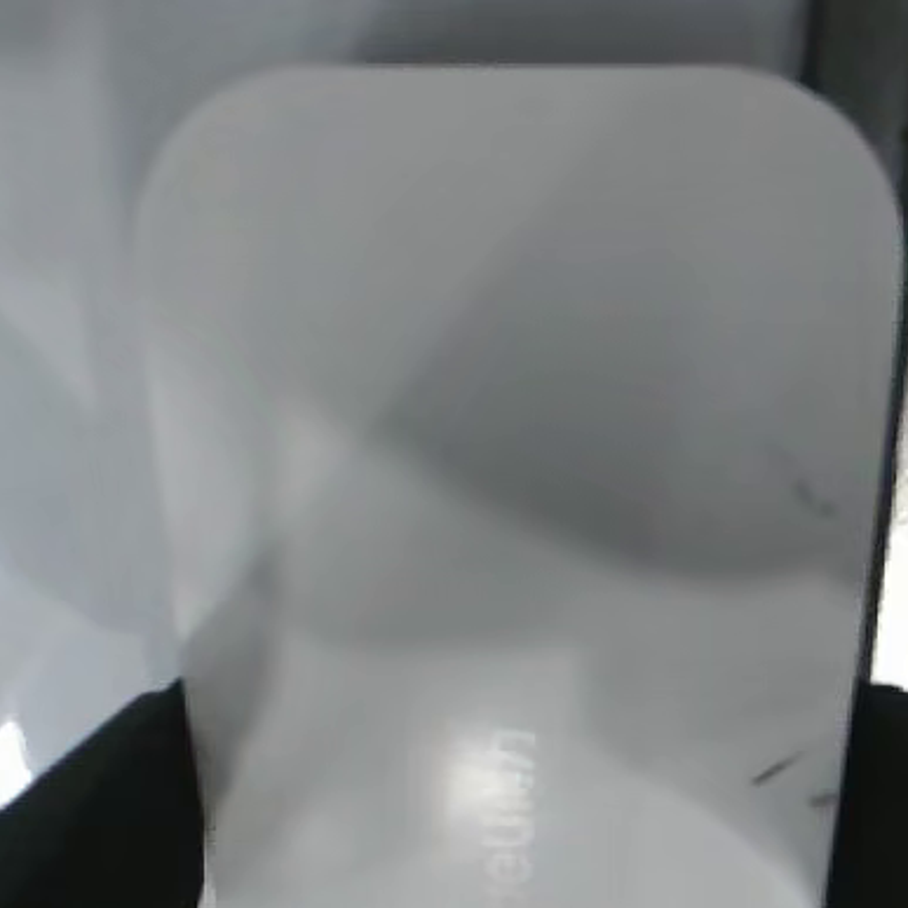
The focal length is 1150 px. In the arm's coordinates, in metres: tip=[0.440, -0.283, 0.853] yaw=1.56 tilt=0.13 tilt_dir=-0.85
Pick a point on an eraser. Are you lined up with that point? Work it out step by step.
Eraser: at (517, 611)
Going straight down, the gripper lands at: (510, 761)
Offset right in the image ≈ 0.001 m
Offset up in the image ≈ 0.026 m
Image right, in the arm's axes = (cos(yaw), sin(yaw)) = (cos(1.56), sin(1.56)) = (0.011, 1.000)
Image up, in the arm's axes = (-sin(yaw), cos(yaw)) = (-1.000, 0.011)
Move = offset right × image right + offset up × image up = 0.001 × (0.011, 1.000) + 0.026 × (-1.000, 0.011) = (-0.026, 0.001) m
Goal = tip + move = (0.440, -0.283) + (-0.026, 0.001) = (0.414, -0.282) m
Distance to move = √((-0.026)² + 0.001²) = 0.026 m
Lined up (within 0.02 m)? 0.026 ≥ 0.02, so no
